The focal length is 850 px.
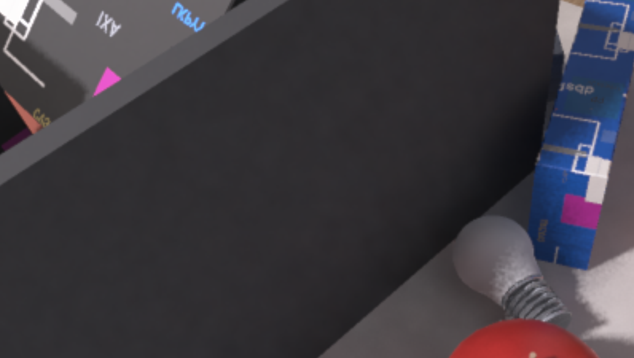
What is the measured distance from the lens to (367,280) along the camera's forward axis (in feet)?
1.453

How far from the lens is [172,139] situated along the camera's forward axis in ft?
0.954

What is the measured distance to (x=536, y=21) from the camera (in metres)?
0.424

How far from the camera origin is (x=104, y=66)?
337mm

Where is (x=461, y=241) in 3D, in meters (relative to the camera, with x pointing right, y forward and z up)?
(0.077, 0.448, -0.033)

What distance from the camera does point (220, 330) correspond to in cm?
37.1

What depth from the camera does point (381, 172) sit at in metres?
0.396

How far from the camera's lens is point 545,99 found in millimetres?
478

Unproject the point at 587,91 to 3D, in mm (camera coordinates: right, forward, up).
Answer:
(143, 448, 46)

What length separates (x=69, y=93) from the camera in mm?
347

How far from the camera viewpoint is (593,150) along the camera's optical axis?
16.56 inches
